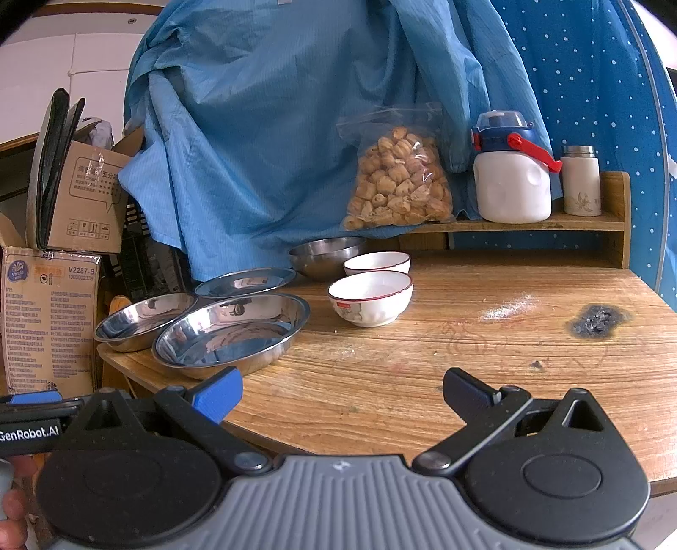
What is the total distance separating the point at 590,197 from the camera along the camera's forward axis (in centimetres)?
31.8

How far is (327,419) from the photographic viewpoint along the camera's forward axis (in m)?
0.24

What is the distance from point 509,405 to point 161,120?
0.68 meters

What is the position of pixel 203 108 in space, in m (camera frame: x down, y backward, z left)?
(-0.357, -0.478, 0.265)

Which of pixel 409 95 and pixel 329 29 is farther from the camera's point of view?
pixel 409 95

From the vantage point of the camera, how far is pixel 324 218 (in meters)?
0.59

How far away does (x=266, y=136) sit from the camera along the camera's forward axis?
1.705 feet

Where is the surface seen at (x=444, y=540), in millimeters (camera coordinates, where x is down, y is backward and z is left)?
(37, -35, -15)

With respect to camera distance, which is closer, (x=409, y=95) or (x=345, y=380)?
(x=345, y=380)

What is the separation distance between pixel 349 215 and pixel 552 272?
0.32 meters

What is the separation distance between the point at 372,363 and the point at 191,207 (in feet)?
1.49

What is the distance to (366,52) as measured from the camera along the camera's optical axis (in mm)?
395

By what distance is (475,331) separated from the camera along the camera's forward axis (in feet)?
1.00

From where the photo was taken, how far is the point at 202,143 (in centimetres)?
50.6

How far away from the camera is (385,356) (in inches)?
11.81

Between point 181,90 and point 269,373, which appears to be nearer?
point 269,373

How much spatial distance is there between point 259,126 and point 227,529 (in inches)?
23.58

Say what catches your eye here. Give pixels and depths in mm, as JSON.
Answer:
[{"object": "snack bag", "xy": [397, 182], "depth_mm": 423}, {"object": "white jug", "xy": [511, 177], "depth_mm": 322}, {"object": "desk", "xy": [422, 360], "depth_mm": 286}, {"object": "small flask", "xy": [582, 182], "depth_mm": 320}, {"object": "raised shelf", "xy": [592, 221], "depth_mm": 318}, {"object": "steel bowl", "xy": [325, 256], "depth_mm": 461}]
